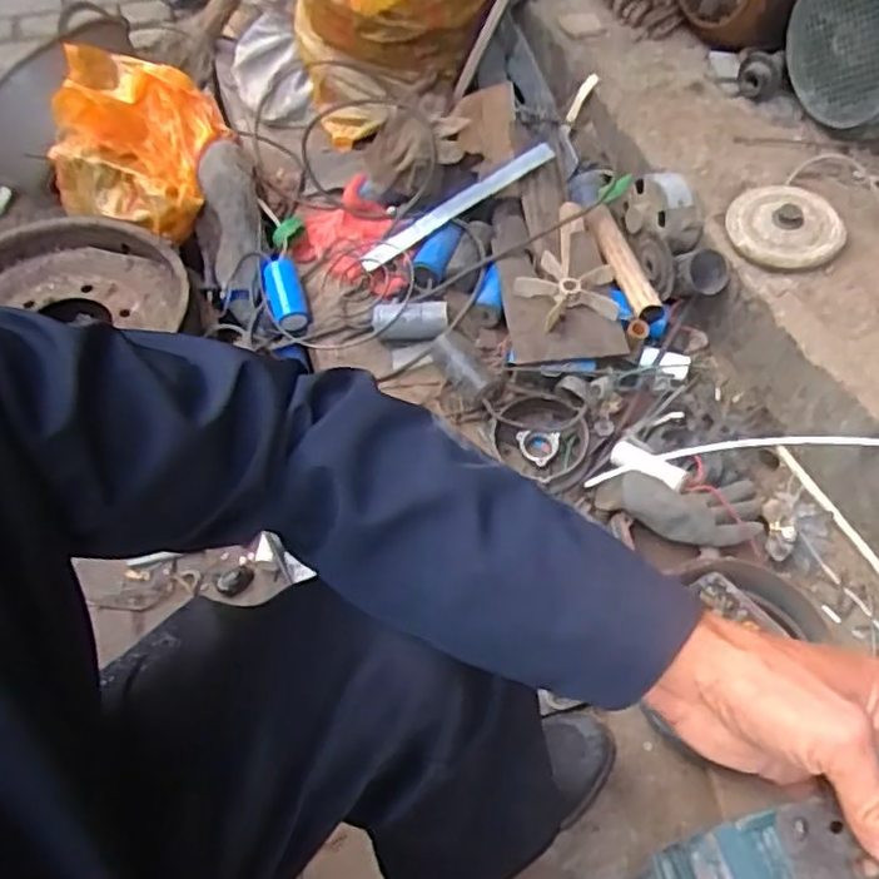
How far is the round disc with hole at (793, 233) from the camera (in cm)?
103.0
